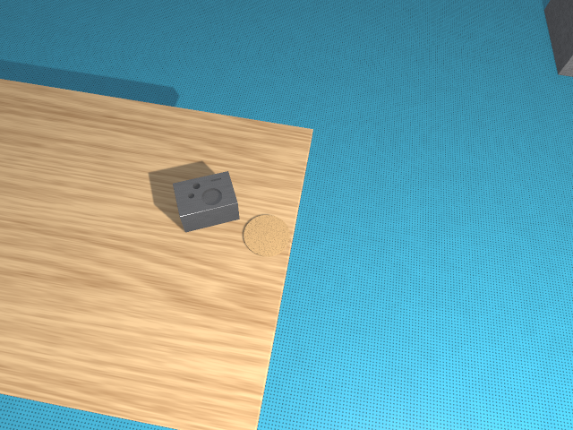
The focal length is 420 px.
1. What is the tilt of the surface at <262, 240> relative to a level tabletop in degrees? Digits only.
0
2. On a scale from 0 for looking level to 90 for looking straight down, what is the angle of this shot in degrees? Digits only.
60
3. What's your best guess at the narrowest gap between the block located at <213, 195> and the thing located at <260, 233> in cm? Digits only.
2.0
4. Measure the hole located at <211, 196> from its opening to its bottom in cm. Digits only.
0.8
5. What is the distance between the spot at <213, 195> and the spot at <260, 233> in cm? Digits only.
11.1
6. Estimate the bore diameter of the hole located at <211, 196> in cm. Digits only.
3.7
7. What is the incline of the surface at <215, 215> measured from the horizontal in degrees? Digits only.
90
